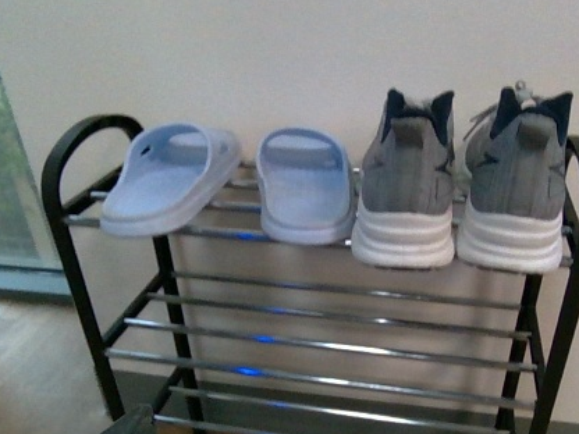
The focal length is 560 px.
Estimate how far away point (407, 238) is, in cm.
44.0
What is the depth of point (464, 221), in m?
0.45
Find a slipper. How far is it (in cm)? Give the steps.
Location: (178, 163)
Edges: (147, 235), (197, 126)
Span in the image = sqrt((197 - 147)**2 + (235 - 126)**2) = 120 px
Physical span ~ 11.6 cm
Depth = focal length * physical span / span in the image = 560 * 11.6 / 120 = 54.1 cm
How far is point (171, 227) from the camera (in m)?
0.52
